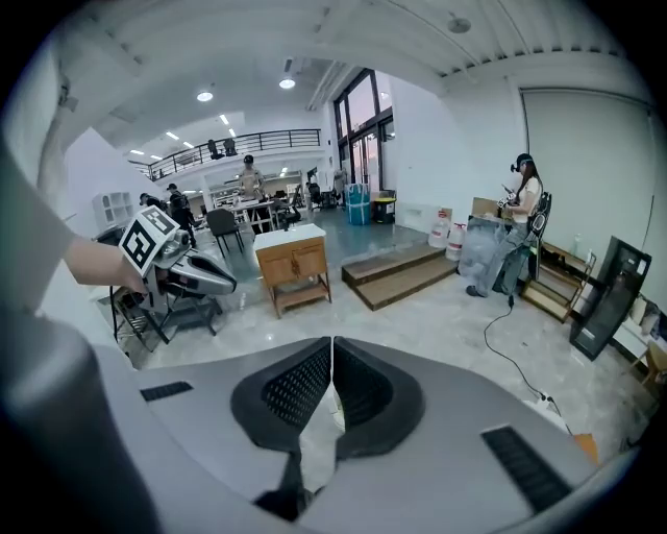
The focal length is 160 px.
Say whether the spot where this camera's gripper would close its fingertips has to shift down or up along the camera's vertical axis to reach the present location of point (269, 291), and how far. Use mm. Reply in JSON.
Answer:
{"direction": "down", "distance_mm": 196}

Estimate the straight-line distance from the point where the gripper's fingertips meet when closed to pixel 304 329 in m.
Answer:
1.389

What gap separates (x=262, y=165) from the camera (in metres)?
5.691

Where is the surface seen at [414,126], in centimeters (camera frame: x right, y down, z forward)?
(142.7, -251.5, 218.2)

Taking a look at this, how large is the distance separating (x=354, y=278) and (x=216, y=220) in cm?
220.4

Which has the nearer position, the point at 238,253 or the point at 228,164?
the point at 238,253

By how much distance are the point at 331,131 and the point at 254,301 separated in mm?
6655

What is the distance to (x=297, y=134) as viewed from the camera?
5548 mm

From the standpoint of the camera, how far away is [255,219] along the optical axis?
2.697m

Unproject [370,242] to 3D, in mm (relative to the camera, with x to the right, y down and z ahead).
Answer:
(524, -327, 2384)

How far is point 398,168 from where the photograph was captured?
289.4 cm

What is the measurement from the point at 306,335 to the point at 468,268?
2.057 meters

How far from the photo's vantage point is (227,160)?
4804mm

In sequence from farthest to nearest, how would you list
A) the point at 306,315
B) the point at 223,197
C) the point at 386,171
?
the point at 223,197, the point at 386,171, the point at 306,315

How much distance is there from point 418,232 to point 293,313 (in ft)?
8.194

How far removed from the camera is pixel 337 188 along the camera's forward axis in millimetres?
5695

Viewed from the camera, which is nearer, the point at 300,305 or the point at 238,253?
the point at 300,305

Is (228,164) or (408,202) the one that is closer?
(408,202)

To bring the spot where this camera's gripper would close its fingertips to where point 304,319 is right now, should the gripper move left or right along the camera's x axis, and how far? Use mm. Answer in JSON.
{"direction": "left", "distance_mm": 297}

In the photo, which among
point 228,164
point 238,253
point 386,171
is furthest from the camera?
point 228,164

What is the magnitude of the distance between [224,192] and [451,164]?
754.8 cm

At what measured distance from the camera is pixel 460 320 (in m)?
1.201

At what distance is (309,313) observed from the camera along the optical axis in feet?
5.028

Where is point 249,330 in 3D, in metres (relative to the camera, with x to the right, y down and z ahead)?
(-0.839, 0.642, 1.355)

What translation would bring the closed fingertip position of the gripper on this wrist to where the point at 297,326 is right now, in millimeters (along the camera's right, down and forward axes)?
(-351, 531, 1275)

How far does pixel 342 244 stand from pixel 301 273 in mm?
1155

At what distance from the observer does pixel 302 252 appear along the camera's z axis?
130.3 centimetres
